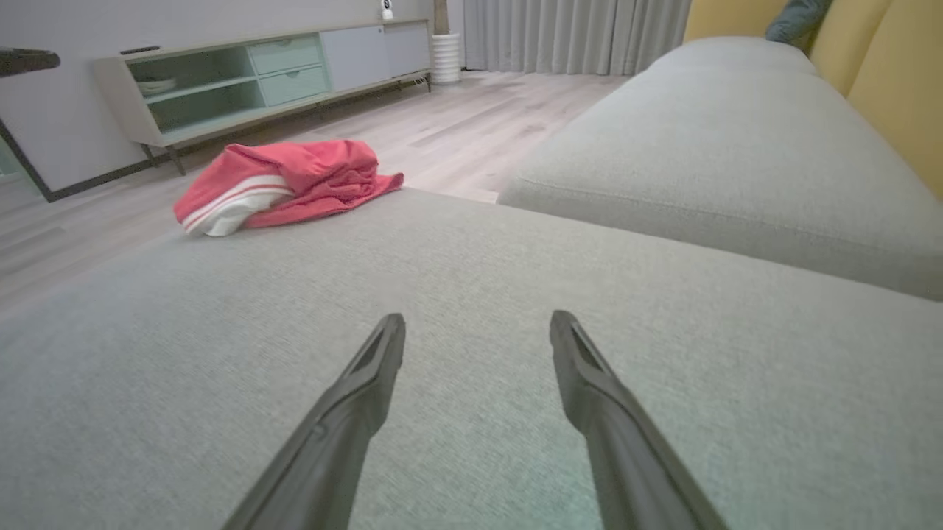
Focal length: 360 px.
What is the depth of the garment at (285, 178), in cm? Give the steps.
True size ≈ 8.0 cm
Opposite edges: (279, 143), (293, 222)
Apparent size = √((293 − 279)² + (222 − 143)²) = 80 px
Depth = focal length × true size / apparent size = 360 × 8.0 / 80 = 36.0 cm
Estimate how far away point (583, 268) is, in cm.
26.4
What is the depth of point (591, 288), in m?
0.240
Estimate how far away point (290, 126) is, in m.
2.262
